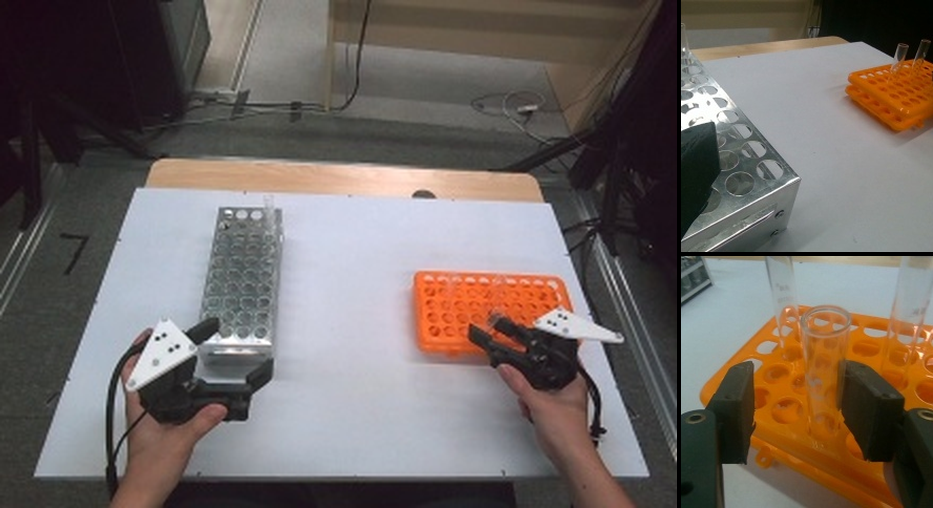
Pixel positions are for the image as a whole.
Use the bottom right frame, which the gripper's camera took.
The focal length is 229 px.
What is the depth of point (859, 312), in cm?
26.7
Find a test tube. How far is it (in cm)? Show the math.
Pixel: (784, 287)
Opposite edges: (773, 310), (797, 307)
Apparent span = √((797 - 773)² + (310 - 307)²) = 24 px
Real span ≈ 1.5 cm
Distance from the camera = focal length × real span / apparent span = 229 × 1.5 / 24 = 14.3 cm
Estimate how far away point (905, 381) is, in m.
0.13
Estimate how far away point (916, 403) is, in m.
0.12
